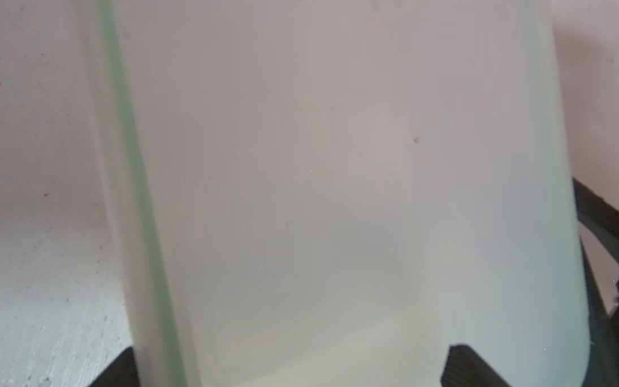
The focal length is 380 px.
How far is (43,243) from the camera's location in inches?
5.07

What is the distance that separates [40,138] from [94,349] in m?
0.072

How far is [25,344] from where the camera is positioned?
5.08 inches

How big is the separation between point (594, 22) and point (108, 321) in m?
0.327

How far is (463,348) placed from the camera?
96 millimetres

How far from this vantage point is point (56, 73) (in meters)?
0.125

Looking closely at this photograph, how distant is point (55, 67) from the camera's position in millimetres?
125

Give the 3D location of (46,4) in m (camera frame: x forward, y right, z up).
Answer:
(0.122, -0.091, 0.061)

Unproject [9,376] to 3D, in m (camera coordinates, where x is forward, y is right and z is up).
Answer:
(0.128, -0.100, -0.056)

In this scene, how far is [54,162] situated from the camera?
12.8cm

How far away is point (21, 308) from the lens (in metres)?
0.128

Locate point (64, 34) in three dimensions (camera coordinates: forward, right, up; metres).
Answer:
(0.125, -0.086, 0.052)

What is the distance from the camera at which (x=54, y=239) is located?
13.0 centimetres

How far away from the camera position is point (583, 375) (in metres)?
0.170
